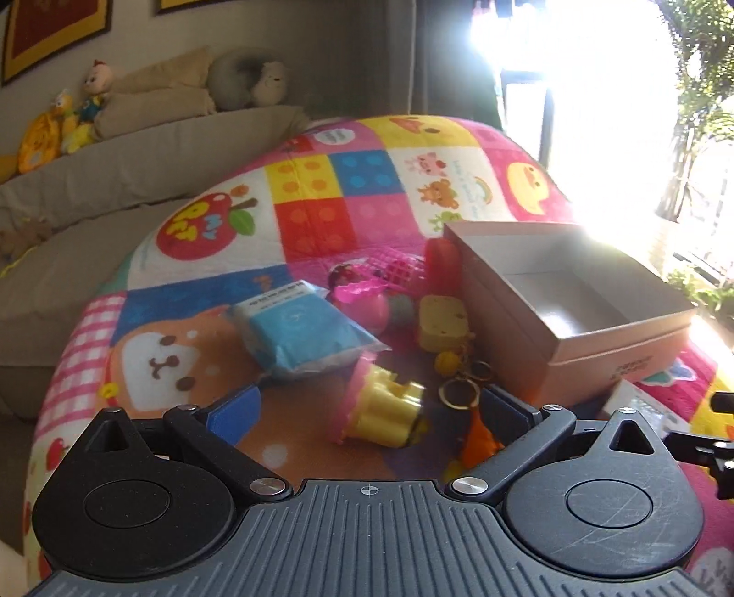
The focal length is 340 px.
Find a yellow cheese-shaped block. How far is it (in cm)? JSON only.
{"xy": [442, 316], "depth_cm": 26.5}
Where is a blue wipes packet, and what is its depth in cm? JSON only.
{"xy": [294, 332], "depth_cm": 21.8}
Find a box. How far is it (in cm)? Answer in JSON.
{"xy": [567, 316], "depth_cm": 30.9}
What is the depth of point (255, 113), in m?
0.988
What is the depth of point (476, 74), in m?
1.247
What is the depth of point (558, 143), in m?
2.288
